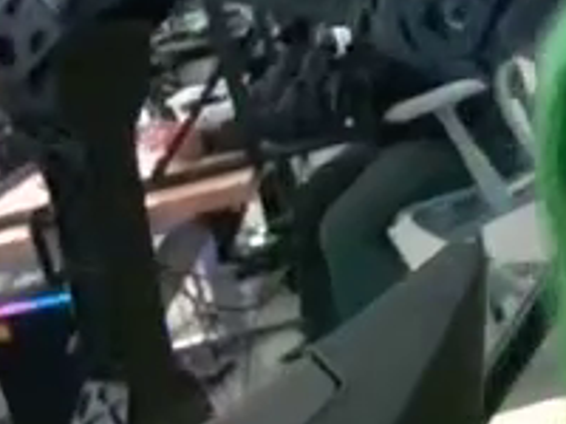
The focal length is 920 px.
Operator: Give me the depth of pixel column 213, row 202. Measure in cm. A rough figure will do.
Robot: 209
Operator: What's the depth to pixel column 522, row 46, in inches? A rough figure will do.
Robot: 10
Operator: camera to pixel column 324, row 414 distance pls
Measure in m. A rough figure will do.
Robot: 0.07
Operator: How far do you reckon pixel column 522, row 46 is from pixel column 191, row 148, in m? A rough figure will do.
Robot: 2.04
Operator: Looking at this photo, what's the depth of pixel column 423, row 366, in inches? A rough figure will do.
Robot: 3
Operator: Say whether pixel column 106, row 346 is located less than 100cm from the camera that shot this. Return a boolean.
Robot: True
